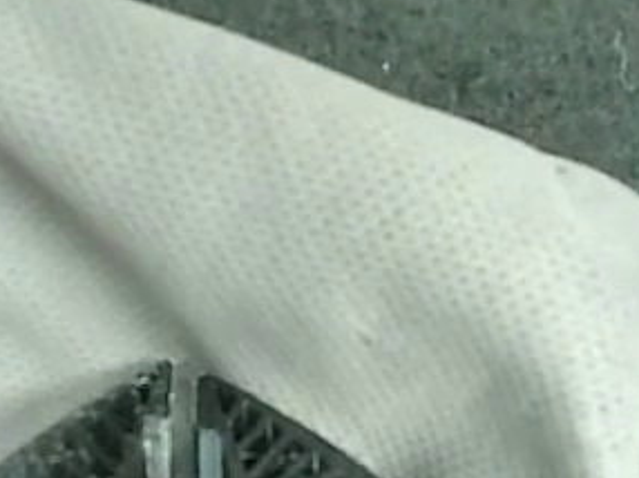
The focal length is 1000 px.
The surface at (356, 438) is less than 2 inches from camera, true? No.
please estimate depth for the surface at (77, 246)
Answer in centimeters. 12.8
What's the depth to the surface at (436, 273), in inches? 4.7
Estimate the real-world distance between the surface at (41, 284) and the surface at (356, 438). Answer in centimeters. 4.6
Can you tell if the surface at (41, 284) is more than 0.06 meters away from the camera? Yes.
